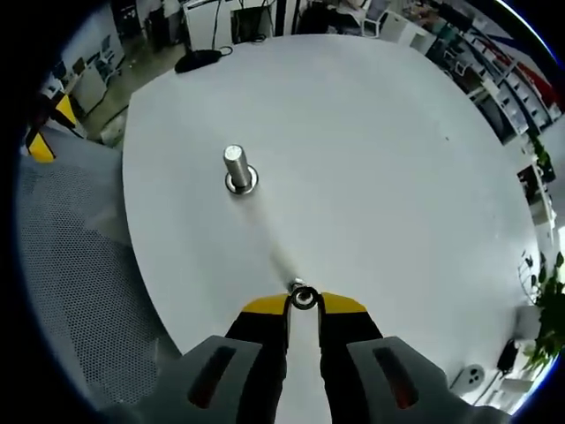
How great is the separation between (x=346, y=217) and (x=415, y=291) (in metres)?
0.14

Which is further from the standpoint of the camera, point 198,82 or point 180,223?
point 198,82

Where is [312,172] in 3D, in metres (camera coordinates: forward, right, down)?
(0.219, 0.018, -0.048)

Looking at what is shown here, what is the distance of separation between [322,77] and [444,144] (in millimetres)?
284

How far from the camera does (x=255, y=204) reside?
0.657ft

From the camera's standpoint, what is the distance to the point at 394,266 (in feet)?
0.65

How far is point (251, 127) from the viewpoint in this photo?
0.23 meters

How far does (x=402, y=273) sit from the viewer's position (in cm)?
19.5

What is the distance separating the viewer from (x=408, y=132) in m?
0.27

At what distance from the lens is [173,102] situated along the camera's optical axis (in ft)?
0.78

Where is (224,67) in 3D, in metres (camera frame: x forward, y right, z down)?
(0.275, -0.147, -0.297)

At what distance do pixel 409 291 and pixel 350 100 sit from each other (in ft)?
1.01

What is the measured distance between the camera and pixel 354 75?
30.4 centimetres

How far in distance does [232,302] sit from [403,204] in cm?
23.8

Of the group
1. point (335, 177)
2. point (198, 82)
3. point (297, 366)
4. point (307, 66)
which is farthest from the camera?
point (307, 66)

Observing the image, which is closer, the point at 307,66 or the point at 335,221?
the point at 335,221

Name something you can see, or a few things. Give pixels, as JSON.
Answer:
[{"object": "small flat metal ring washer", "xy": [305, 300]}, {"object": "thin upright silver threaded stud", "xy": [297, 284]}]

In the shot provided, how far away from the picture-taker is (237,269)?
0.18 meters
